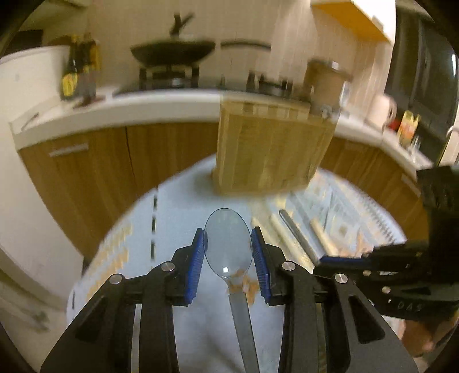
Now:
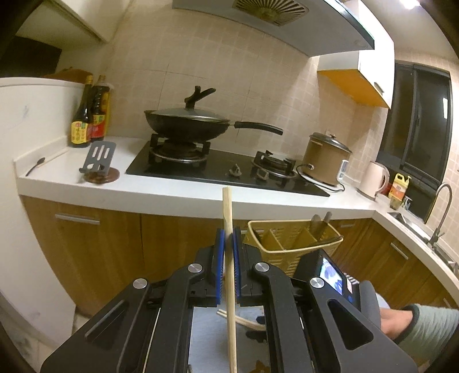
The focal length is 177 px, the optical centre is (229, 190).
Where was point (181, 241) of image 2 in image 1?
[170, 152]
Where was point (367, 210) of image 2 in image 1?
[373, 136]
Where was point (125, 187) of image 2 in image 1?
[110, 104]
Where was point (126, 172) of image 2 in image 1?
[112, 94]
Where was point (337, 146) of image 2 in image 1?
[337, 69]
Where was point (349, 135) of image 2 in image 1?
[353, 67]
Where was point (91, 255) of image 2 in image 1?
[86, 189]
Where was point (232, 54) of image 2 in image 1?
out of view
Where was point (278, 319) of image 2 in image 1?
on the gripper
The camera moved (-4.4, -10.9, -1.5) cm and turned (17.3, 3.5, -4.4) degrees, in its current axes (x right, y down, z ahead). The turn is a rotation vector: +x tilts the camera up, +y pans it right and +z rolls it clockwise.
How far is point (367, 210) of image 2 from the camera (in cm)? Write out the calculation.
Same point in image 1: (373, 136)
Lens distortion: too large to triangulate
Estimated depth ≈ 65.3 cm
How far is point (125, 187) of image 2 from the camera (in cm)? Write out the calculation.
Same point in image 1: (110, 104)
Lens distortion: too large to triangulate
Estimated depth ≈ 32.5 cm
